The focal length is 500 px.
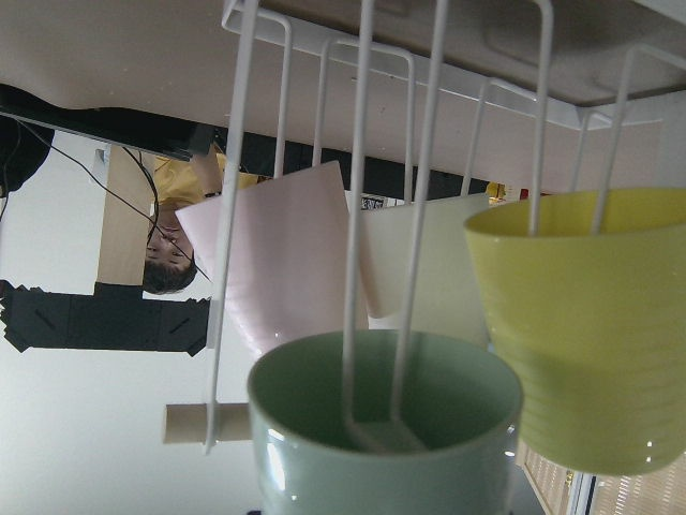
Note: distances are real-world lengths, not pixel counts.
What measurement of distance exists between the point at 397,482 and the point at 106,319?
45.19 inches

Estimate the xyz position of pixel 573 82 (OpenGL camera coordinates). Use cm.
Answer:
(12.3, 9.5, -26.7)

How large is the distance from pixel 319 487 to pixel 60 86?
461mm

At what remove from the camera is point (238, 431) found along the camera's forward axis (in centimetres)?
17.4

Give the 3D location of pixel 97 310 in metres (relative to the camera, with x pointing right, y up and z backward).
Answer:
(-0.545, -0.111, -1.103)

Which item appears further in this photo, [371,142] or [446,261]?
[371,142]

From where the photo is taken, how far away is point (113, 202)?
3.571 ft

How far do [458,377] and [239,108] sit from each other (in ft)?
0.363

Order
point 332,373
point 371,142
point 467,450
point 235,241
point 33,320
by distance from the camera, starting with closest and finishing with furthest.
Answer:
point 467,450 < point 332,373 < point 235,241 < point 371,142 < point 33,320

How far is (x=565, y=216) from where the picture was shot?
19.3 centimetres

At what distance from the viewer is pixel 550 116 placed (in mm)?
301

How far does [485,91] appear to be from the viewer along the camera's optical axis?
254 millimetres

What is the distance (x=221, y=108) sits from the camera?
0.467m

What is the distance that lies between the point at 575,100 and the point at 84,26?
290mm

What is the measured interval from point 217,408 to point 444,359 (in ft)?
0.260

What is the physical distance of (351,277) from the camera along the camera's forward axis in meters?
0.148

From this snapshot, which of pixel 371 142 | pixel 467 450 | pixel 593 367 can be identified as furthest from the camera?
pixel 371 142

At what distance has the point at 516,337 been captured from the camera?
0.518 ft

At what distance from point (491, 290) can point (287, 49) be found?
5.19 inches

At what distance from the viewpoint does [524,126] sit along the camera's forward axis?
371mm

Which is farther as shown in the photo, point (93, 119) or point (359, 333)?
point (93, 119)

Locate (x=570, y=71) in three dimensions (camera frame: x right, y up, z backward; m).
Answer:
(0.115, 0.096, -0.251)

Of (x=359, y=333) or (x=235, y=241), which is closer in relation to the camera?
(x=359, y=333)
